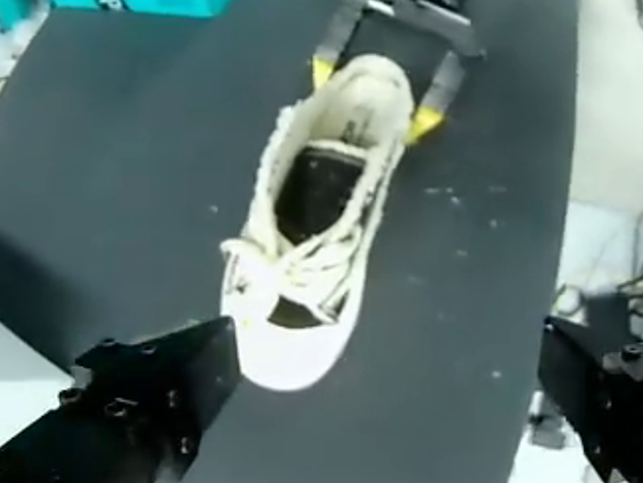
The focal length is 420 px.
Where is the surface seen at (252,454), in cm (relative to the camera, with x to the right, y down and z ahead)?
(-5.9, 16.9, 29.9)

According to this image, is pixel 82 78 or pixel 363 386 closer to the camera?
pixel 363 386

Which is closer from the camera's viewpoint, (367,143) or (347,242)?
(347,242)

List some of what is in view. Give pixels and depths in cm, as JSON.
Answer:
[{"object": "sneaker", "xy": [319, 196], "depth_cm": 27.3}]

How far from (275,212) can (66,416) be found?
0.22 meters

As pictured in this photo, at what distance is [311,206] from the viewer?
273mm

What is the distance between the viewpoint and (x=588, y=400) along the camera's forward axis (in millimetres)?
73

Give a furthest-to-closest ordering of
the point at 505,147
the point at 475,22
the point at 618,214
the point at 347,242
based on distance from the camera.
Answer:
the point at 618,214
the point at 475,22
the point at 505,147
the point at 347,242

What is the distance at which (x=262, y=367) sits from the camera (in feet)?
0.89

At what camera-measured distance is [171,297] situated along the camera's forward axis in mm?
333

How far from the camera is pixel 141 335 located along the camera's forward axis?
326 mm

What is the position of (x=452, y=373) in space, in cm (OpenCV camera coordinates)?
(9.7, 10.4, 30.3)

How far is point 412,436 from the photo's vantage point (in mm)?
294

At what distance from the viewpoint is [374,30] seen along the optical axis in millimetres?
379

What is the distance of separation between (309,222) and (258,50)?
0.709ft

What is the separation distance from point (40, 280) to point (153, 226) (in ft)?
0.47

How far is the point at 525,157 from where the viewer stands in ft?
1.11

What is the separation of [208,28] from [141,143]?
0.473ft
